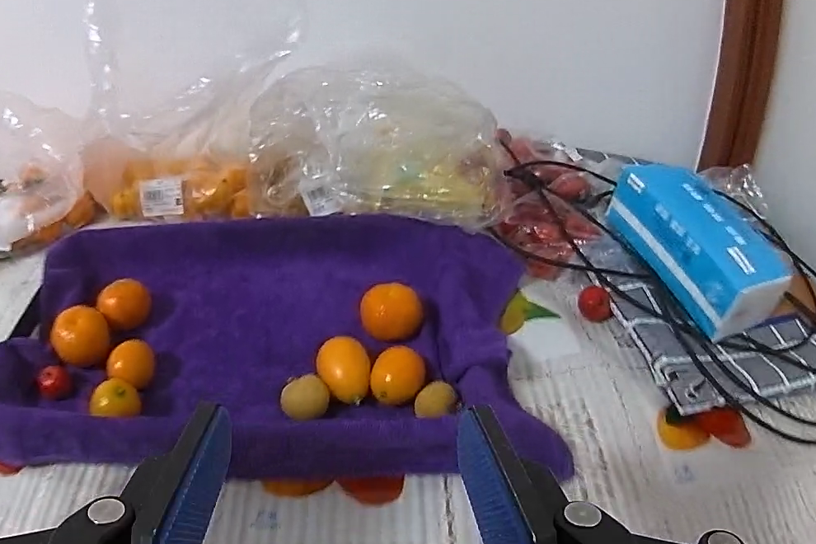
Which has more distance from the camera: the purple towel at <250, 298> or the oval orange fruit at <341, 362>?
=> The purple towel
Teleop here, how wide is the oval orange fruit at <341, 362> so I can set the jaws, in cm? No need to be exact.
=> About 3 centimetres
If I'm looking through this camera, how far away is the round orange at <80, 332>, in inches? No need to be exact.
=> About 12 inches
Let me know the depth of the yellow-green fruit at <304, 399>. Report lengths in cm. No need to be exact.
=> About 29 centimetres
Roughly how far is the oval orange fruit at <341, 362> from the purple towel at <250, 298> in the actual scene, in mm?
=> About 118 millimetres
